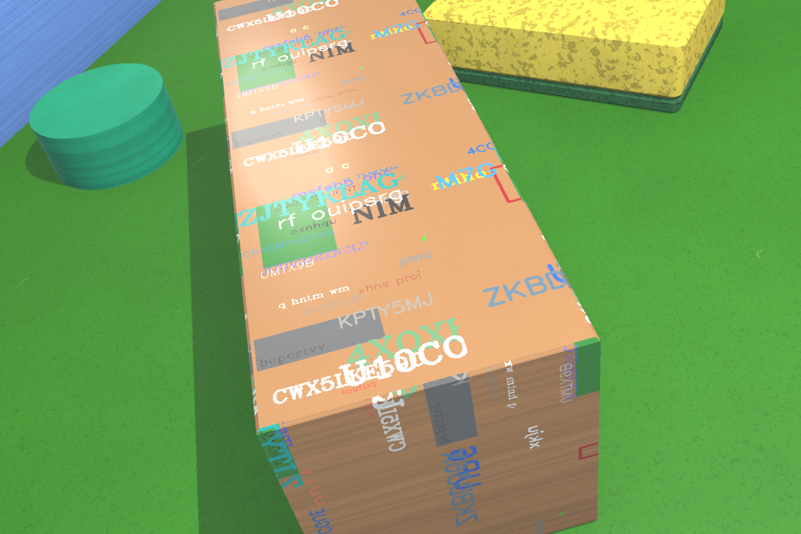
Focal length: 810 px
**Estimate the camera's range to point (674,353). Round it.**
9 inches

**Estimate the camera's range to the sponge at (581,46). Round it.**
13 inches

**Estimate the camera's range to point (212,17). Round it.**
18 inches

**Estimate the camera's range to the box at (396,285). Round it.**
7 inches

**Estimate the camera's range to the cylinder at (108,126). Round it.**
13 inches

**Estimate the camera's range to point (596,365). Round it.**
6 inches

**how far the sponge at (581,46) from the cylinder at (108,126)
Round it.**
8 inches

